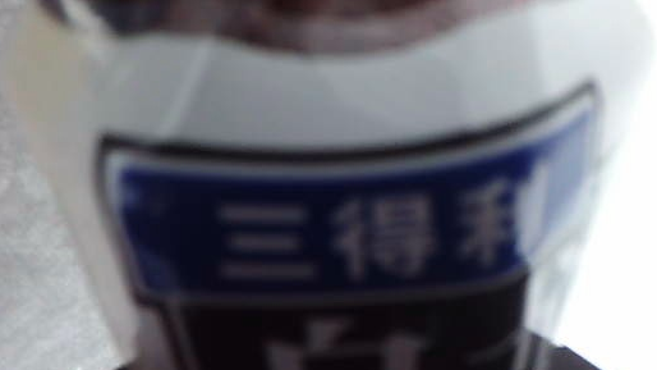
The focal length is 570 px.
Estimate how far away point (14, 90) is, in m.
0.216
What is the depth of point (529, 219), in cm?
20.2
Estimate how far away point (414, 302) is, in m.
0.137
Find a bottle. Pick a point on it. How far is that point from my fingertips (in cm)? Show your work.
Where the fingertips would meet: pixel (358, 278), depth ≈ 12.3 cm
Bottle: pixel (325, 72), depth ≈ 20.6 cm
Forward = object depth − fingertip depth = 20.6 − 12.3 = 8.3 cm
Right of the fingertips ≈ -1.1 cm
Down from the fingertips ≈ -5.4 cm
Straight-line distance = √(forward² + right² + down²) = √(8.3² + (-1.1)² + (-5.4)²) = 10.0 cm
